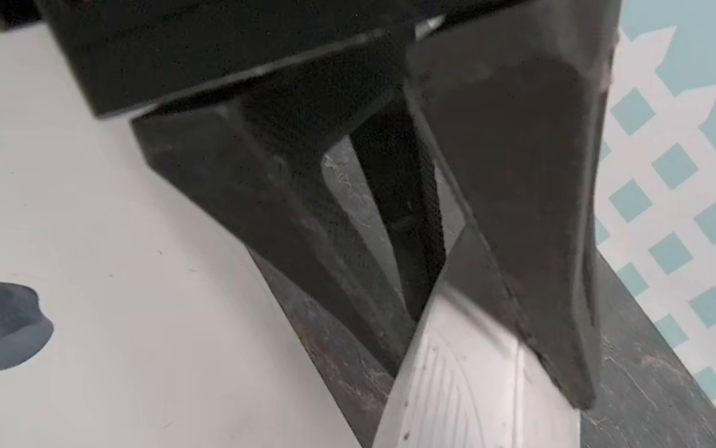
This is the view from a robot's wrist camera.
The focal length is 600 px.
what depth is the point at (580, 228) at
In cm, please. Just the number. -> 7.9
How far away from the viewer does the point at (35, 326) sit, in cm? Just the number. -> 24.6
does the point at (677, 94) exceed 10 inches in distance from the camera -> yes
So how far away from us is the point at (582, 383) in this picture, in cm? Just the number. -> 10.0
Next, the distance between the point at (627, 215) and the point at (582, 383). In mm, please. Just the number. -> 520
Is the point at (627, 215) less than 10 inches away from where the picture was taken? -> no
